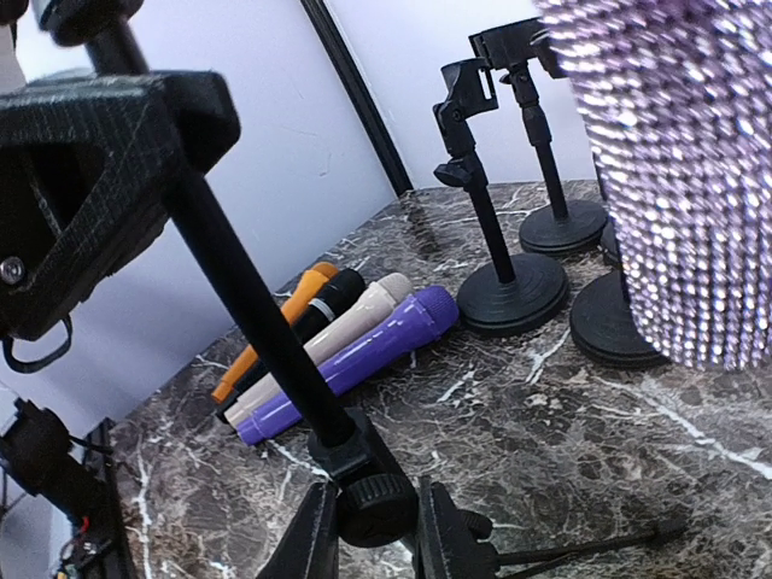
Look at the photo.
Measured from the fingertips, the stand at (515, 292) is 296 mm away.
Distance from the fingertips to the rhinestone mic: 99 mm.
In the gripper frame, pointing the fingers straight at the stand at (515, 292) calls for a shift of 125 mm right and 68 mm down.
